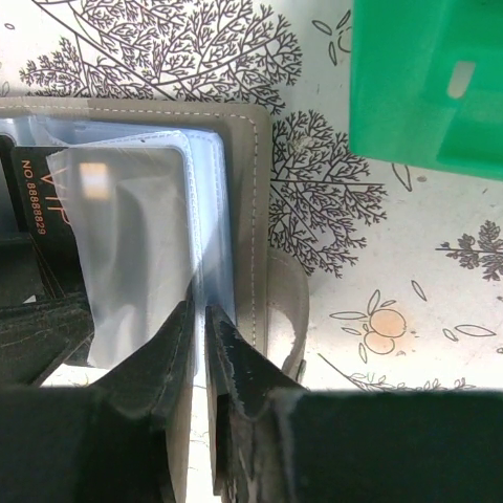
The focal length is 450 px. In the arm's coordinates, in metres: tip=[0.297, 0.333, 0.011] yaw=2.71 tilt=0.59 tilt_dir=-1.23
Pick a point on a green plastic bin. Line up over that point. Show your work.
Green plastic bin: at (496, 84)
Where the gripper would land: (199, 312)
Gap right in the image ≈ 0.064 m
Gap up in the image ≈ 0.077 m
Image right, in the arm's axes = (cos(yaw), sin(yaw)) = (cos(2.71), sin(2.71)) = (-0.908, 0.418)
Image up, in the arm's axes = (-sin(yaw), cos(yaw)) = (-0.418, -0.908)
Move = gap right * image right + gap up * image up = 0.064 * (-0.908, 0.418) + 0.077 * (-0.418, -0.908) = (-0.090, -0.043) m
New position = tip + move = (0.297, 0.333) + (-0.090, -0.043) = (0.207, 0.290) m
Distance to move = sqrt((-0.090)^2 + (-0.043)^2) = 0.100 m
Lined up to begin with (within 0.02 m)? 0.100 >= 0.02, so no
